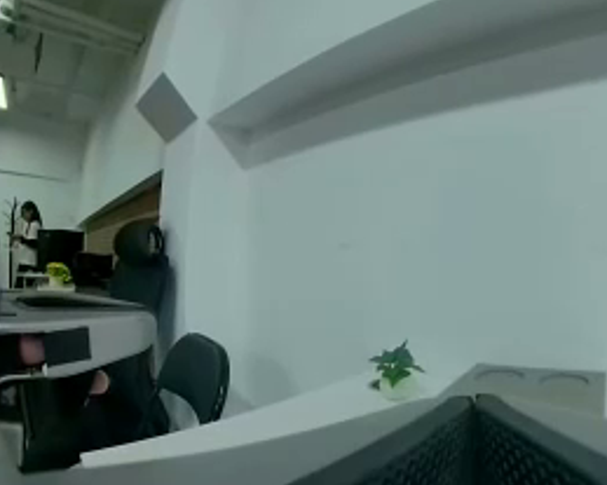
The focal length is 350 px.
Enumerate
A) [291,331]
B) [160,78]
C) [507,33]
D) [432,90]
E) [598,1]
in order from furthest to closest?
1. [160,78]
2. [291,331]
3. [432,90]
4. [507,33]
5. [598,1]

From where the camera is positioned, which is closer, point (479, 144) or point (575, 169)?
point (575, 169)

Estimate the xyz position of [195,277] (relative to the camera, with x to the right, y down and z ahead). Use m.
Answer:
(-0.373, 0.119, 1.315)

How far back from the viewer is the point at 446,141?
686 millimetres

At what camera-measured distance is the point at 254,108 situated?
1200 mm

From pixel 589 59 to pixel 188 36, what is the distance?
4.366 ft

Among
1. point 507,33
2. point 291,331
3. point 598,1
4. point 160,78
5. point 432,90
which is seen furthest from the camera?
point 160,78

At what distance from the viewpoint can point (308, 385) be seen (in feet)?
3.487

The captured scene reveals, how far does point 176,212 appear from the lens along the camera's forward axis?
142.9 centimetres

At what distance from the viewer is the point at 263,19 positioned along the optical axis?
1.091 metres

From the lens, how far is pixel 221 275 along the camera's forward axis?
1.360 metres

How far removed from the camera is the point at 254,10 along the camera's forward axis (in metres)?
1.168

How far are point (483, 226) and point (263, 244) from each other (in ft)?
2.648

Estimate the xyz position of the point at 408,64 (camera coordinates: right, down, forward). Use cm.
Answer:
(22.5, -43.5, 78.2)

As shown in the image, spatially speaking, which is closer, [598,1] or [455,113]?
[598,1]

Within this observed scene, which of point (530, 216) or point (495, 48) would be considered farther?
point (495, 48)

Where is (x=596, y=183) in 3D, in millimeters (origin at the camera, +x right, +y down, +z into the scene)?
(462, -97, 431)

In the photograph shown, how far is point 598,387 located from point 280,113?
1.181m

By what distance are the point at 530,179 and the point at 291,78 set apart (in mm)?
690

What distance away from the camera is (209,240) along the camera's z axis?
1.346m

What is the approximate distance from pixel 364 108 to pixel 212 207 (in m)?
0.692

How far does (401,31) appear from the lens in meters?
0.658

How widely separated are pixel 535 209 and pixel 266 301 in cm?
92.8
